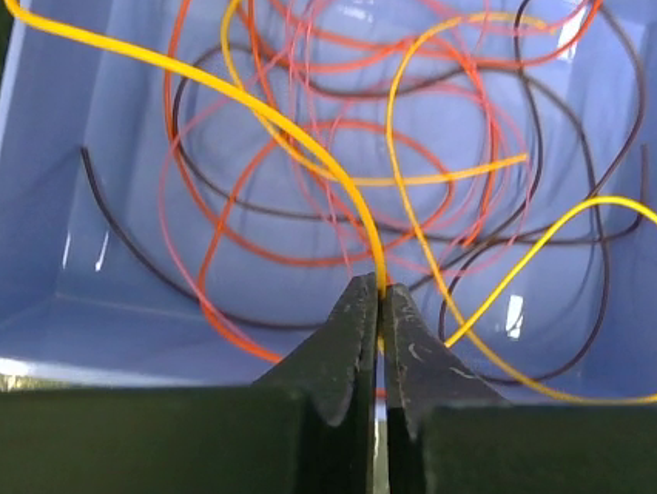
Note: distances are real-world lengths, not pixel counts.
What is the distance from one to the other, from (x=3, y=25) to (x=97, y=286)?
99 mm

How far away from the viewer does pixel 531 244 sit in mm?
247

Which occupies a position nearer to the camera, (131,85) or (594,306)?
(131,85)

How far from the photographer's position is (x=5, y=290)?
18.0 cm

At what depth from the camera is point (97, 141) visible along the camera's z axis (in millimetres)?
224

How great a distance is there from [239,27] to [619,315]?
18.8 cm

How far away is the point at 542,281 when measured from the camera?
0.817ft

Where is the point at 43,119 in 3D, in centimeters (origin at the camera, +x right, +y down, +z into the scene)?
(-8.2, -3.7, 18.1)

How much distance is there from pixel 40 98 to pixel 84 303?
3.21 inches

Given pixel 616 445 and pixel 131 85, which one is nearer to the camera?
pixel 616 445

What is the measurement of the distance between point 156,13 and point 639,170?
0.659ft

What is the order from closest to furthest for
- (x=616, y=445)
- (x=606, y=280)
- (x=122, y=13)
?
(x=616, y=445) → (x=122, y=13) → (x=606, y=280)

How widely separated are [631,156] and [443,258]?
0.307ft

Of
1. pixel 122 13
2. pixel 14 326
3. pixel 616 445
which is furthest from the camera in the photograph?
pixel 122 13

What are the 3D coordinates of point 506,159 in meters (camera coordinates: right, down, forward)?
(0.074, -0.036, 0.244)

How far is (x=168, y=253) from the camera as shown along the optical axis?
9.09 inches

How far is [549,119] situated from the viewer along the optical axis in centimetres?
24.5

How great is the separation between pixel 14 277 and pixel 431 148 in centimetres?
15.1

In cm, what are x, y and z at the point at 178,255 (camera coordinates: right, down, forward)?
(-5.5, 0.3, 23.1)

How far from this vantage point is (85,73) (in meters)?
0.210

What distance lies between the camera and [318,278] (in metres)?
0.238

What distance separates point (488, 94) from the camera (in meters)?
0.241

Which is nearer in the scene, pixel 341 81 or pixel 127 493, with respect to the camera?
pixel 127 493
